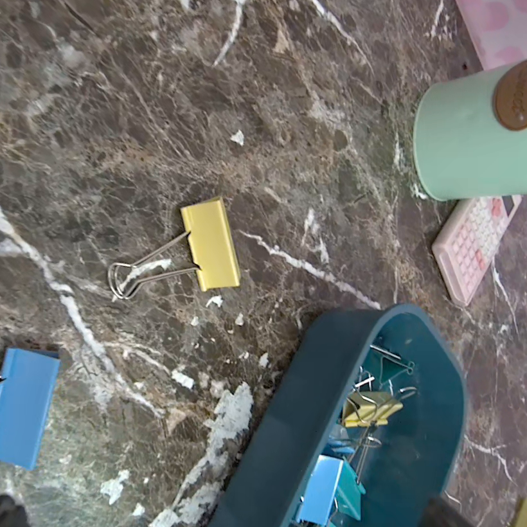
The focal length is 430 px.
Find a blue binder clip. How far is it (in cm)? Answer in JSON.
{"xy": [27, 373], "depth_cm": 20.8}
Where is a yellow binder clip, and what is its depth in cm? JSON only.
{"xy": [207, 229], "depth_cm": 25.9}
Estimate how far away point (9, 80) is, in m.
0.20
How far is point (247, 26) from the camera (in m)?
0.28
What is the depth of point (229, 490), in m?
0.29
